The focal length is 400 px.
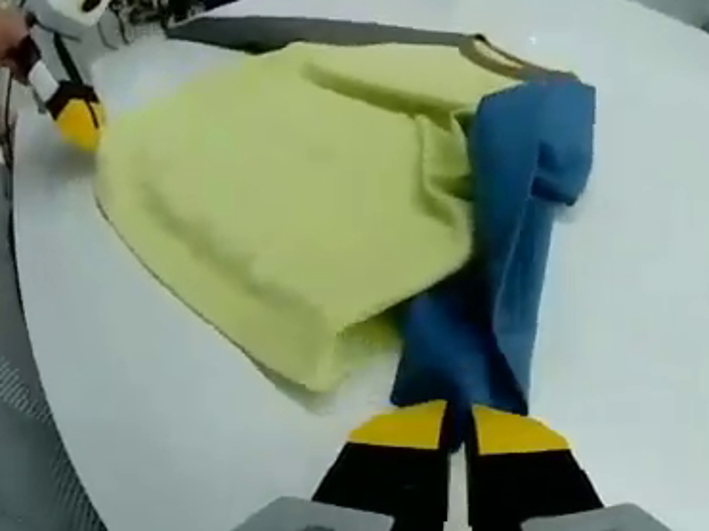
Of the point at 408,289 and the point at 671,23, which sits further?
the point at 671,23

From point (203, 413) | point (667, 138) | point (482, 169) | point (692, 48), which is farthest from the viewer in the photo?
point (692, 48)

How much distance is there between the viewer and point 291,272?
0.205 m

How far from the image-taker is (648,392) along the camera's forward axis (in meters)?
0.145

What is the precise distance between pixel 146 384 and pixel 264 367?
6.5cm

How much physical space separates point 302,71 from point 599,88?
0.297 meters

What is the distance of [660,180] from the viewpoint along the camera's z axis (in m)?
0.232

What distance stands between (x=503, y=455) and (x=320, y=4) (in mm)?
634

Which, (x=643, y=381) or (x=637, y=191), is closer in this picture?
(x=643, y=381)

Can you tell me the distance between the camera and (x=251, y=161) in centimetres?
26.9

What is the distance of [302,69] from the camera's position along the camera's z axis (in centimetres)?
35.1

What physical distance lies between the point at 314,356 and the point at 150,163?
0.681 feet

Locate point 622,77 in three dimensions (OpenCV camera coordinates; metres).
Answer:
(0.294, -0.212, 0.345)

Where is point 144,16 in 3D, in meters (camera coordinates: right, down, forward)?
(-2.414, -2.437, 3.261)

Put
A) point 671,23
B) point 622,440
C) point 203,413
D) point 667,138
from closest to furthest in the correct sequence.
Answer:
point 622,440, point 203,413, point 667,138, point 671,23

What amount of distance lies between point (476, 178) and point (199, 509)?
0.208m

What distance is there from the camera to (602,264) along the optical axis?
0.194m

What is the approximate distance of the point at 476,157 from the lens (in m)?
0.201

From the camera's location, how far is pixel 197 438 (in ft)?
0.522

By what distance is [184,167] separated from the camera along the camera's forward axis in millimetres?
270

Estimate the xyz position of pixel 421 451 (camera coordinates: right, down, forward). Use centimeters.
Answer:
(1.3, 4.2, 8.3)

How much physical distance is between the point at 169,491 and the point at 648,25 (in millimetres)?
905

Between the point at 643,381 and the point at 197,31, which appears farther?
the point at 197,31
